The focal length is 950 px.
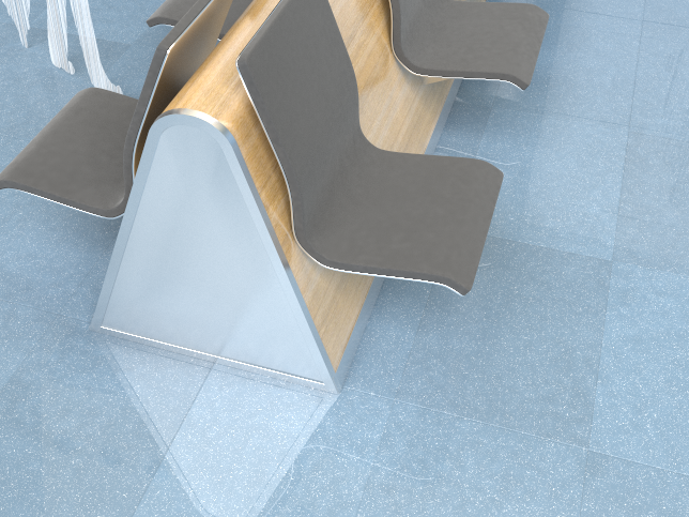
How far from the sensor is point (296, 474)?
2.30m

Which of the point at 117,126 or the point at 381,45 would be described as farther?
the point at 381,45

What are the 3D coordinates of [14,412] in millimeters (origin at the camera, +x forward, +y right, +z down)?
(2402, -848, 396)

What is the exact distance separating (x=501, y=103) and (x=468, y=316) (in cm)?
115

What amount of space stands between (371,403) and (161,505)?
1.97ft

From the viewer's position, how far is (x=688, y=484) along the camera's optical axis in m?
2.33

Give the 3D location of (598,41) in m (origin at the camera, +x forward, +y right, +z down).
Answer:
(3.95, 1.04, -0.89)

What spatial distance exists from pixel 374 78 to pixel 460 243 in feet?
2.47

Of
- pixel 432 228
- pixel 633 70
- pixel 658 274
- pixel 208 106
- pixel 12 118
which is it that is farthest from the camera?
pixel 633 70

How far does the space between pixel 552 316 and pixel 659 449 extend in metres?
0.49

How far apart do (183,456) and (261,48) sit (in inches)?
39.5

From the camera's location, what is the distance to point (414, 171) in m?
2.57

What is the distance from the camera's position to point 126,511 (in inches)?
86.7

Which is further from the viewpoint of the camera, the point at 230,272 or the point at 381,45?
the point at 381,45

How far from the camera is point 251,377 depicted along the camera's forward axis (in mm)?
2523

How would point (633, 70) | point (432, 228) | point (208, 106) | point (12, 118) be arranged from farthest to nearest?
point (633, 70), point (12, 118), point (432, 228), point (208, 106)

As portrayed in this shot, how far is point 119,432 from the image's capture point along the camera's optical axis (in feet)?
7.77

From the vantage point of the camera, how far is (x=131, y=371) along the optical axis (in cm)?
252

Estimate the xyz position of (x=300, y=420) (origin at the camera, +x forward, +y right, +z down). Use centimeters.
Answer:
(242, -11, 41)

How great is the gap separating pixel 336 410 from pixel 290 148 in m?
0.71

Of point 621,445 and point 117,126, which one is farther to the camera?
point 117,126

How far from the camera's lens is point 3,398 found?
2.43 metres

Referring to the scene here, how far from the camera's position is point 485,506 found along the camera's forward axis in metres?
2.26
